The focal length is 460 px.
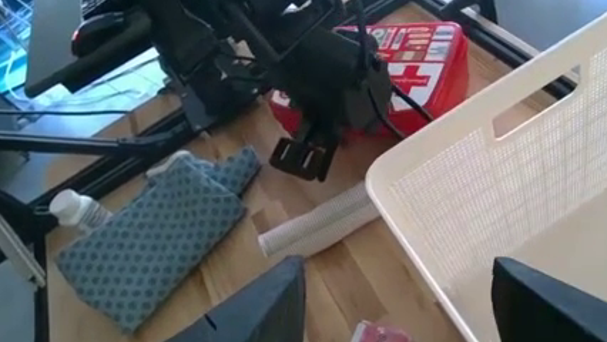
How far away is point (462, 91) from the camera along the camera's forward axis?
57.5 cm

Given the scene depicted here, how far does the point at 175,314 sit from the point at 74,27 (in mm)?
804

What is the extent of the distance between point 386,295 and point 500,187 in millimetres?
179

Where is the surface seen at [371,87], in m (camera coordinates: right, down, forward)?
(0.059, -0.071, 0.397)

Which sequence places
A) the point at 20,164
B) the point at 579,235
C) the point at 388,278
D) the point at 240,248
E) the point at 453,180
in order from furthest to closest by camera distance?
the point at 20,164, the point at 240,248, the point at 388,278, the point at 579,235, the point at 453,180

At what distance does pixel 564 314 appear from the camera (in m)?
0.069

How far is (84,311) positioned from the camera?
663mm

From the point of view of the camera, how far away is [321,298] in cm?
51.8

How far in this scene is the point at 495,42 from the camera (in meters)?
0.630

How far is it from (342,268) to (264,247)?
94mm

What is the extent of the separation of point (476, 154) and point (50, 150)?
25.17 inches

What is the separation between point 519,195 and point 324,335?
25.0cm

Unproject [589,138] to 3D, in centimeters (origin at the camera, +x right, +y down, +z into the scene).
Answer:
(25.1, -2.9, 38.0)

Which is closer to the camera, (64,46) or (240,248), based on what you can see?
(240,248)

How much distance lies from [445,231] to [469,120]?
11.0cm

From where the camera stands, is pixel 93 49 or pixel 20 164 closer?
pixel 93 49

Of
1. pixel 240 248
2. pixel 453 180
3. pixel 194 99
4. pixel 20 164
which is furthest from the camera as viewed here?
pixel 20 164

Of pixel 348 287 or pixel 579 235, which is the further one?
pixel 348 287

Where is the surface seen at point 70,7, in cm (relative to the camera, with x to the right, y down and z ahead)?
(-56.0, -39.4, 121.2)

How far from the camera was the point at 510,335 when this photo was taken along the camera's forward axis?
0.088 metres

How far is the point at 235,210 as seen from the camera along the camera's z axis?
63.3cm

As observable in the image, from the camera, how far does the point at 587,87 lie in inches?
13.48

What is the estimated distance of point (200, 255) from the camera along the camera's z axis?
0.618 metres
